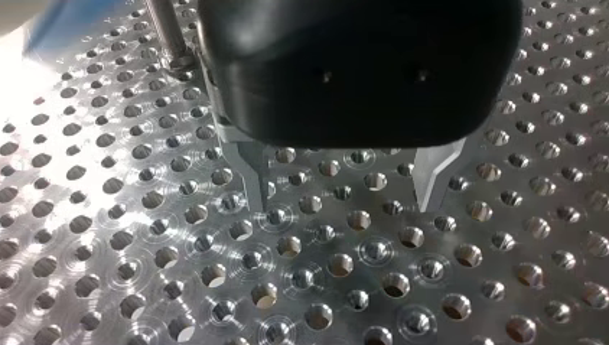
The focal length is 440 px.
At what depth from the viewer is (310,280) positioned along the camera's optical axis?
5.98 inches

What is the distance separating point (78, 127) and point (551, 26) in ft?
0.796

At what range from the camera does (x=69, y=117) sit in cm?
21.4

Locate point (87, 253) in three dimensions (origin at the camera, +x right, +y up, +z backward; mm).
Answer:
(-82, -30, -166)

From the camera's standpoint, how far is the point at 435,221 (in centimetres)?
16.4

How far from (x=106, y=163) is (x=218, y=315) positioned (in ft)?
0.293

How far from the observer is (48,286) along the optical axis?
0.158 metres

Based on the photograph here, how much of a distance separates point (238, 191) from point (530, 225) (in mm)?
111

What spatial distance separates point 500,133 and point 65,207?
183 millimetres

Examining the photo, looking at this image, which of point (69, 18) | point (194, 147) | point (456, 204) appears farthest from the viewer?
point (69, 18)

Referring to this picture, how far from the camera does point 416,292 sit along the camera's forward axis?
0.146 meters

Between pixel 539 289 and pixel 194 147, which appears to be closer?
pixel 539 289

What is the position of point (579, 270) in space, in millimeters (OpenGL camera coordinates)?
(93, -33, -147)

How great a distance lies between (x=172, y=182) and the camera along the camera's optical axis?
0.183 meters

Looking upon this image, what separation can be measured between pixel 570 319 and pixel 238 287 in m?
0.108

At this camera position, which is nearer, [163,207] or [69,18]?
[163,207]

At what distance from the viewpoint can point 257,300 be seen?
0.502ft

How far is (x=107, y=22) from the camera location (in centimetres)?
26.2

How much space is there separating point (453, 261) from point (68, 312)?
134mm

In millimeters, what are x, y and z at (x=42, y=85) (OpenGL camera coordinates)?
(-135, 45, -230)

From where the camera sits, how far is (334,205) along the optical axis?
0.170 m

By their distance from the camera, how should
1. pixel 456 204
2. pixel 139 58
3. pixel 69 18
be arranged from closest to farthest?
pixel 456 204 → pixel 139 58 → pixel 69 18

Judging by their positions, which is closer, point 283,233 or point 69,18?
point 283,233
